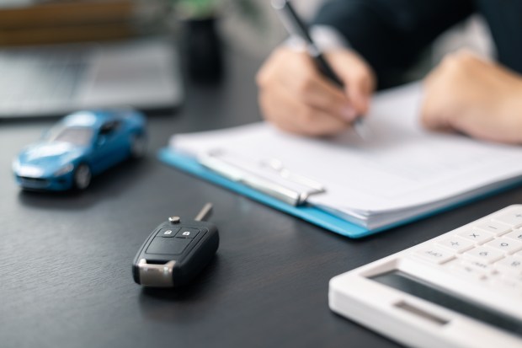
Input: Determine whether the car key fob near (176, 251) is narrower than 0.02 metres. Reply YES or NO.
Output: NO
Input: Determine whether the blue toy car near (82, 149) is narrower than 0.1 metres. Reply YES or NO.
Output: YES
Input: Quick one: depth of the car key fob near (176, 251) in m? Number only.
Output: 0.549
